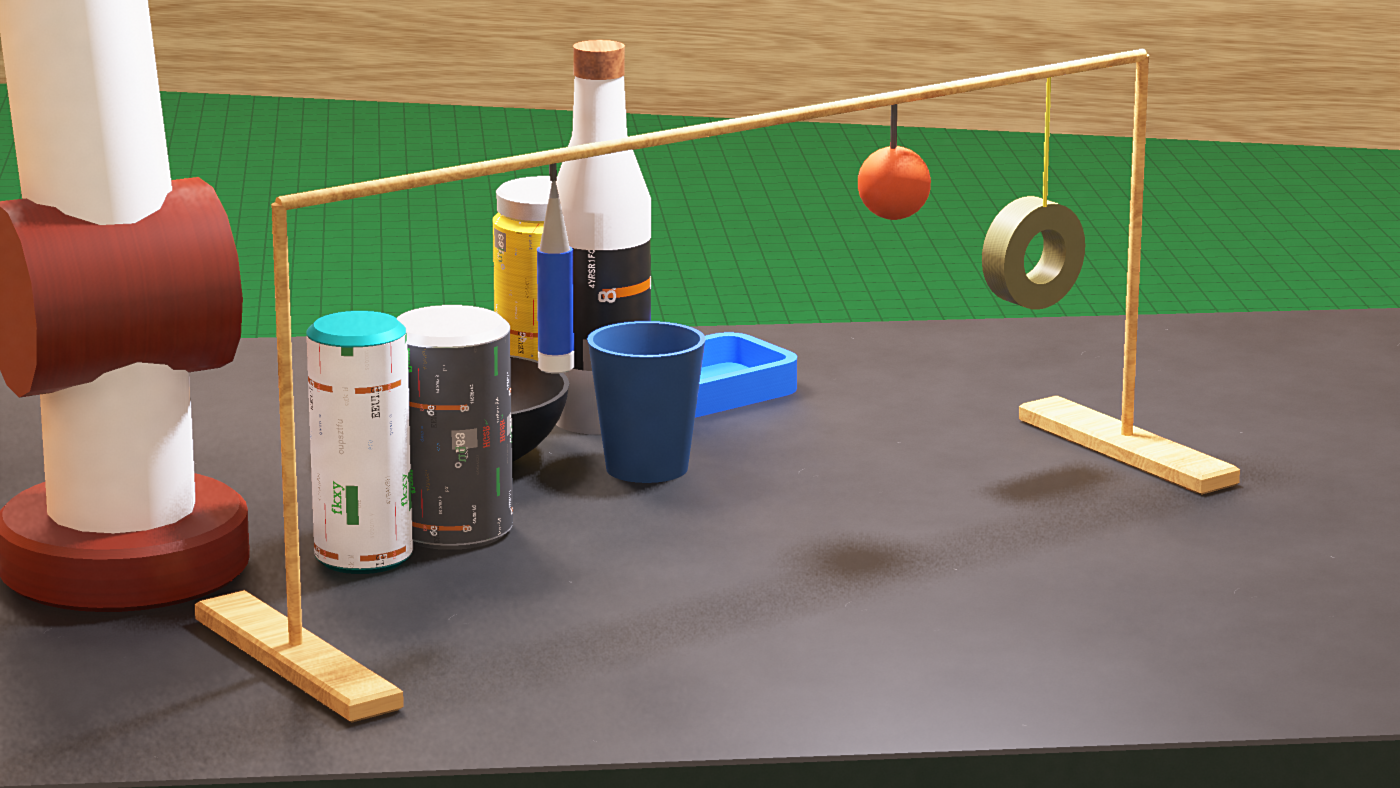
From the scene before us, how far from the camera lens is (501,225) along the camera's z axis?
2.137 metres

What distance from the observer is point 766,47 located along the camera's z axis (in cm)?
561.8

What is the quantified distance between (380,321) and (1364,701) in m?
0.550

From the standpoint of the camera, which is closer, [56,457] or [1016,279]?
[56,457]

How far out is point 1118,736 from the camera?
5.485 feet

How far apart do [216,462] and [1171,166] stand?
3506mm

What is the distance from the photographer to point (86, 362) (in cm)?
178.9

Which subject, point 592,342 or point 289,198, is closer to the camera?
point 289,198

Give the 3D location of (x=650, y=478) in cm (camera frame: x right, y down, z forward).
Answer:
(-2.9, 4.9, 200.8)

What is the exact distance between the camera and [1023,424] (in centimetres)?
210.9

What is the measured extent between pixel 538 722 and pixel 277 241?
10.40 inches

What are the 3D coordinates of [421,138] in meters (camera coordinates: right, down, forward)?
(-0.442, -0.406, 5.536)

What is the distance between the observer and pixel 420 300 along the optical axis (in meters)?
4.698

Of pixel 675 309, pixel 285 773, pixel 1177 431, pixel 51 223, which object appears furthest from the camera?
pixel 675 309

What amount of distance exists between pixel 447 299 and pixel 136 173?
9.537 ft

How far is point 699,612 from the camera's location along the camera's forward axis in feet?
5.975

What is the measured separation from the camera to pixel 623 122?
2053mm

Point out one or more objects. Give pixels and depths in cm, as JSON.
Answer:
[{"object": "bottle", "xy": [602, 223], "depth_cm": 204.8}, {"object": "cup", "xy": [646, 397], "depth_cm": 198.6}]
